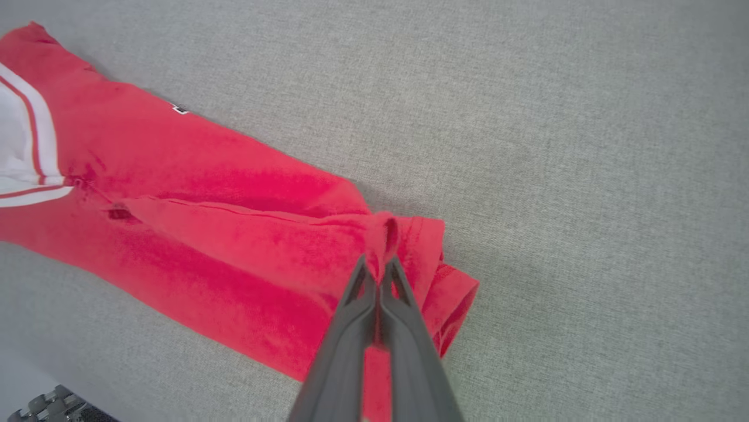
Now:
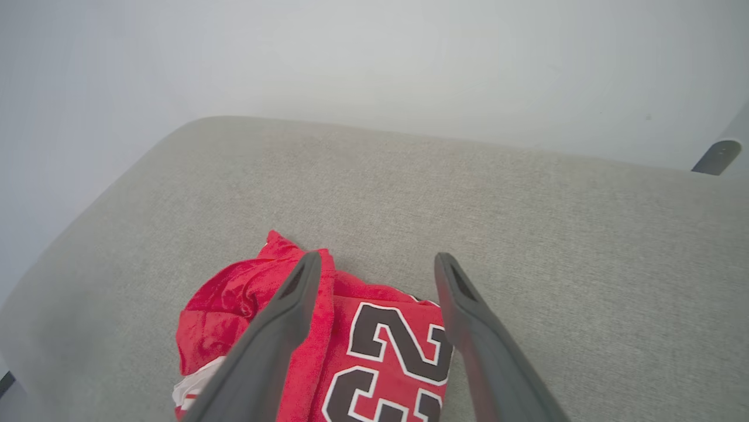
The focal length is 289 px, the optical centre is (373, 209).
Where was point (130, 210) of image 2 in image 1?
out of view
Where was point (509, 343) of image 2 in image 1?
on the gripper
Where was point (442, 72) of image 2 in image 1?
out of view
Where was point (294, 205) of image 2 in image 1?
[136, 29]
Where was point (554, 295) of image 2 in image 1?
[430, 95]
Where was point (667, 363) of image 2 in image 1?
[538, 154]
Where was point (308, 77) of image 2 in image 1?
out of view
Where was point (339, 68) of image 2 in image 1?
out of view
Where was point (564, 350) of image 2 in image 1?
[431, 149]
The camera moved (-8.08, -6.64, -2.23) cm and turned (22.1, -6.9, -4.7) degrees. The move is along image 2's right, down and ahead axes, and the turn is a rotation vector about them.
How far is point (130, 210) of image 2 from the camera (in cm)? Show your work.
Same point in image 1: out of view, so can't triangulate
Depth ~ 42.9 cm
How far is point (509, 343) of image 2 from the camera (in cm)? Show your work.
Same point in image 1: it moves with the camera, so can't triangulate
Depth ~ 6.8 cm
